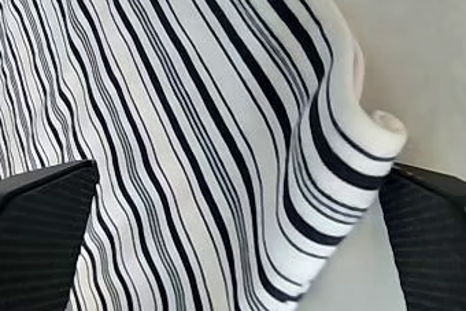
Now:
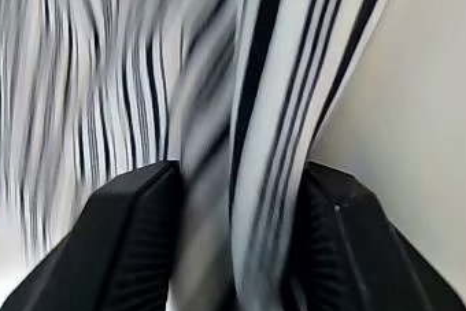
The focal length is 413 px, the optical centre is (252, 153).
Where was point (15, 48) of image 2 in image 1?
out of view
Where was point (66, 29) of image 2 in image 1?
out of view
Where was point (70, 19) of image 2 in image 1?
out of view
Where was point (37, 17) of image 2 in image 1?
out of view
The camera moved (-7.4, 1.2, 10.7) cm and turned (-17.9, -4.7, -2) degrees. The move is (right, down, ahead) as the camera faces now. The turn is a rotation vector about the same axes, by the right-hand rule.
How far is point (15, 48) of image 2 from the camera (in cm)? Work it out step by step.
Match in image 1: out of view, so can't triangulate
Depth by eye ≈ 20.5 cm
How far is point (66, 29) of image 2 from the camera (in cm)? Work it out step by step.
Match in image 1: out of view, so can't triangulate
Depth by eye ≈ 15.9 cm
